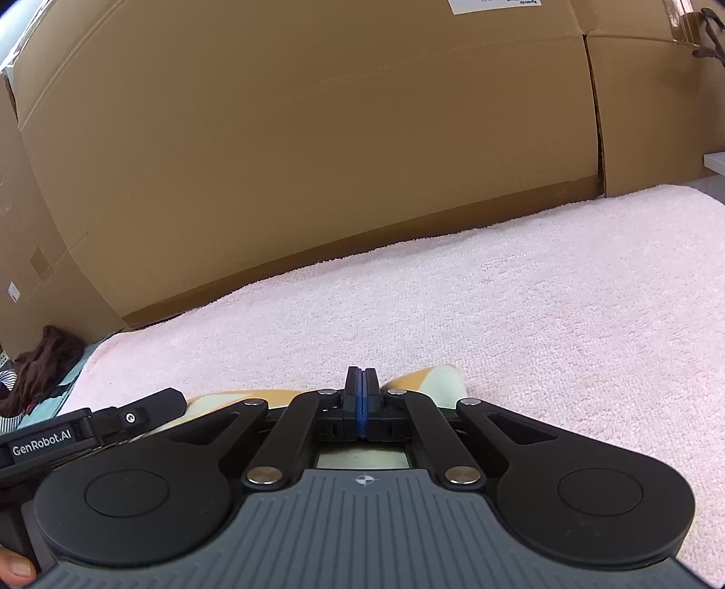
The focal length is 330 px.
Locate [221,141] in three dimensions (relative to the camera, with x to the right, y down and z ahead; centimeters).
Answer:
(-13.4, -14.2, 27.1)

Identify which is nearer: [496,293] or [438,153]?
[496,293]

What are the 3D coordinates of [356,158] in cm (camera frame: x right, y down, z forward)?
(-0.9, -11.9, 27.9)

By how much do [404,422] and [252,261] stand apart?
0.979 ft

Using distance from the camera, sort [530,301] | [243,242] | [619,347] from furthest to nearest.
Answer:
1. [243,242]
2. [530,301]
3. [619,347]

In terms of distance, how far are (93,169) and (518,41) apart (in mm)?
458

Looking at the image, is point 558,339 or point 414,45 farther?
point 414,45

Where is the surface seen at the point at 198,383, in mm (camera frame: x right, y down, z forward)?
(-135, 71, 243)

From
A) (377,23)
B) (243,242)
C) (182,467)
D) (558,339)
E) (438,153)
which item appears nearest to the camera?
(182,467)

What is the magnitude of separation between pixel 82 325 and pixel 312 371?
547 millimetres

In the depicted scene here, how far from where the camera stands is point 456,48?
0.213m

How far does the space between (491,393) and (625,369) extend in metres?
0.065

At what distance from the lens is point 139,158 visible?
27.8 cm

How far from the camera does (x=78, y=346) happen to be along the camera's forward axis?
48.1 cm

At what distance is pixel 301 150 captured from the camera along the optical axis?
277 mm

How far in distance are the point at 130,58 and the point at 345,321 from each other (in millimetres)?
338

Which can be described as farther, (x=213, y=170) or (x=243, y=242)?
(x=243, y=242)

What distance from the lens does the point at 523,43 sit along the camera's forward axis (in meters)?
0.201

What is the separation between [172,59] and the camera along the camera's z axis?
220mm

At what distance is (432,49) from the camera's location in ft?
0.710

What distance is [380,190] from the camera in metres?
0.296

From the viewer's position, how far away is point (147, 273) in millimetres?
366

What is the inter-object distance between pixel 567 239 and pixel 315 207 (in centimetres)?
22.1
